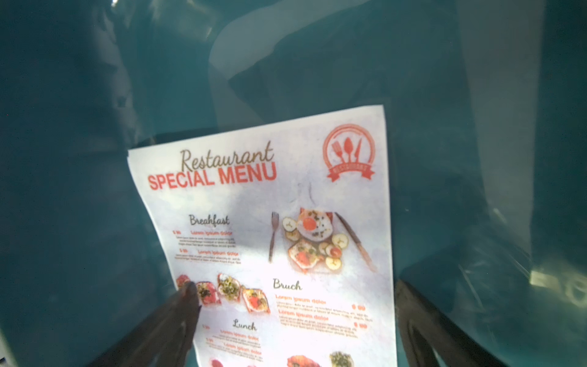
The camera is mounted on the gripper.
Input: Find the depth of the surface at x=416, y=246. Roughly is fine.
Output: 9cm.
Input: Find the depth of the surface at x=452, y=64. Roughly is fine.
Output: 7cm.
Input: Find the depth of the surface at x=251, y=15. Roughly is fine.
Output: 9cm.
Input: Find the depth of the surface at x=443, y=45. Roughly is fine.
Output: 7cm.
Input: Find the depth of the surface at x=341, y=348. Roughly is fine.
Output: 11cm.
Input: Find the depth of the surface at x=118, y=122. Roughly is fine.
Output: 12cm.
